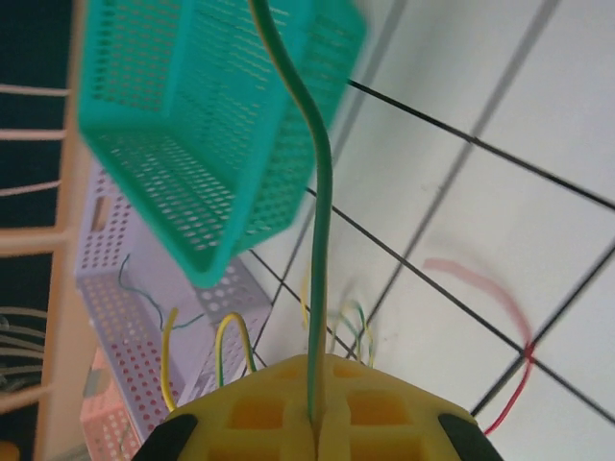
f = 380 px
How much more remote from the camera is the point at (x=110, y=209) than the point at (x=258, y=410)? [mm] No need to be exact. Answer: around 497 mm
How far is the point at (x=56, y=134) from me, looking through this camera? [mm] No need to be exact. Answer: around 486 mm
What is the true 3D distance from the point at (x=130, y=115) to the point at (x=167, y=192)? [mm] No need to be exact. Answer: around 175 mm
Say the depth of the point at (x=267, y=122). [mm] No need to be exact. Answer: around 233 mm
